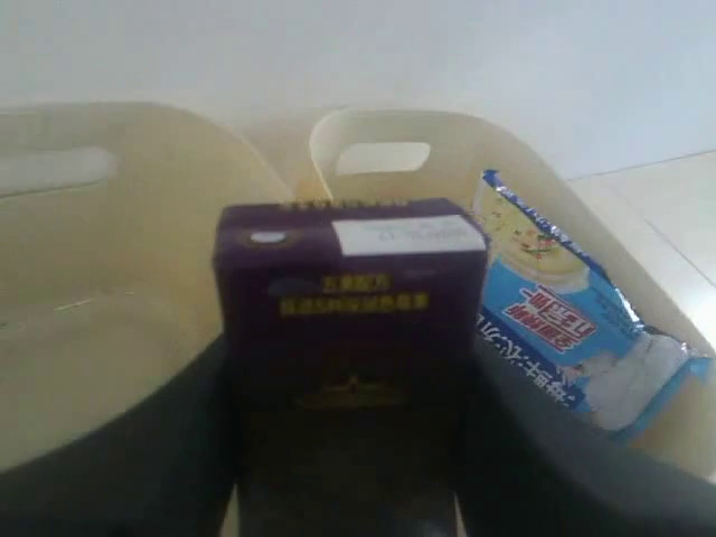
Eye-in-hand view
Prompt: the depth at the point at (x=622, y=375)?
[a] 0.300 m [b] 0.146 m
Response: a

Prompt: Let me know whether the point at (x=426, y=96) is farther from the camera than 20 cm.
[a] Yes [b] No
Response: a

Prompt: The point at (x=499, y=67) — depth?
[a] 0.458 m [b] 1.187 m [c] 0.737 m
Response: a

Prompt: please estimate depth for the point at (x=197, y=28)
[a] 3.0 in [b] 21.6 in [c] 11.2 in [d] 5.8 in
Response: c

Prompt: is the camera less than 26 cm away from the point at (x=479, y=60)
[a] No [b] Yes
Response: a

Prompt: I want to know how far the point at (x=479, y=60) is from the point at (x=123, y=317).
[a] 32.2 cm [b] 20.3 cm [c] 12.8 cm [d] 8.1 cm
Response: a

